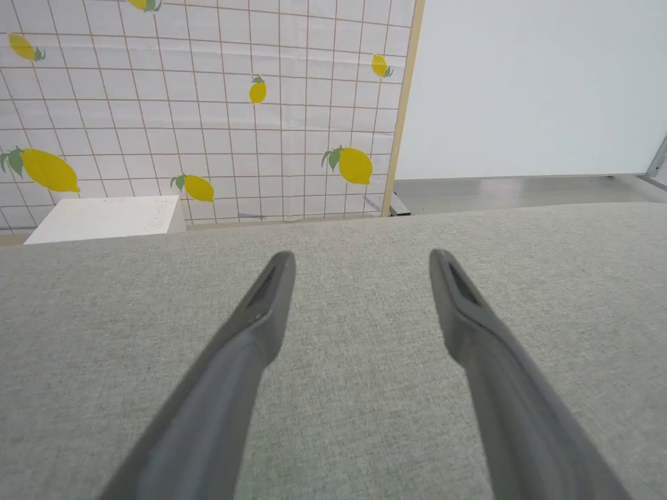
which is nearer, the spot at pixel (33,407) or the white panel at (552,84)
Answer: The spot at pixel (33,407)
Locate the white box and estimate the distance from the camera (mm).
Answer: (107,217), 626 mm
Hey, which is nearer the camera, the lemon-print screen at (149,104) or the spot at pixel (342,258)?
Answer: The spot at pixel (342,258)
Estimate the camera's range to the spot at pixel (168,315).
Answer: 189 mm
